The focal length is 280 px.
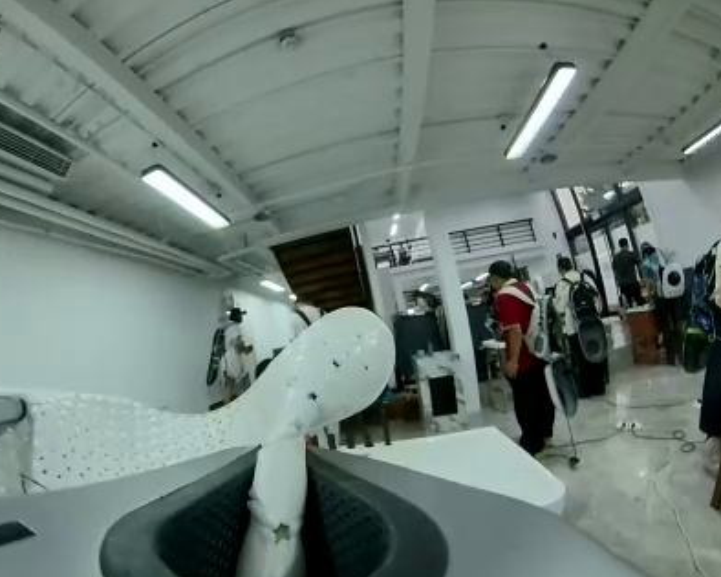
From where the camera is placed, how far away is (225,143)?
1975 millimetres

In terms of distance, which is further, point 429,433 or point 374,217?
point 374,217

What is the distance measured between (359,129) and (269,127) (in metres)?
0.781

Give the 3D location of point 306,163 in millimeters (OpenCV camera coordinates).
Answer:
(-493, -1246, 2618)

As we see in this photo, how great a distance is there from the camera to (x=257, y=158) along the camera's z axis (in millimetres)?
2302

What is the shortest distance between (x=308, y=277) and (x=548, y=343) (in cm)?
365.7

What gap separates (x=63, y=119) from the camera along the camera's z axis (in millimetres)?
1020

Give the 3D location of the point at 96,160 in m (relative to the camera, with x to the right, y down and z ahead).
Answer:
(-2.022, -1.108, 1.483)

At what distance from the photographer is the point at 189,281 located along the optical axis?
3694 mm

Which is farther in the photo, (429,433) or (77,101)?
(429,433)

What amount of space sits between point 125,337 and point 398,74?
11.649 feet

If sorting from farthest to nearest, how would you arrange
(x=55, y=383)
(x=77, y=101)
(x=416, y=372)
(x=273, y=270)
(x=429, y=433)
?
(x=273, y=270), (x=416, y=372), (x=429, y=433), (x=55, y=383), (x=77, y=101)

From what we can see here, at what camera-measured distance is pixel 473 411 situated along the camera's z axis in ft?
10.179

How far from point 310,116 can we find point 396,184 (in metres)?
1.619

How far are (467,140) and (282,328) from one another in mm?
5335

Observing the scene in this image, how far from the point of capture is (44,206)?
1232 mm

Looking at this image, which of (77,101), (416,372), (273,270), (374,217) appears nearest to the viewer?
(77,101)

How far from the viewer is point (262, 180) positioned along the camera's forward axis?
8.744ft

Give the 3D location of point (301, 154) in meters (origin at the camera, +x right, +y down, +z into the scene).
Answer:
(-0.511, -1.264, 2.446)

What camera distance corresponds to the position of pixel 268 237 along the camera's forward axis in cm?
375.9

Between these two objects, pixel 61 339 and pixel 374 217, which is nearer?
pixel 61 339

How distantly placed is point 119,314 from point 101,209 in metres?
1.172

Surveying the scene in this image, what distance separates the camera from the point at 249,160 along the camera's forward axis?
229.4 centimetres
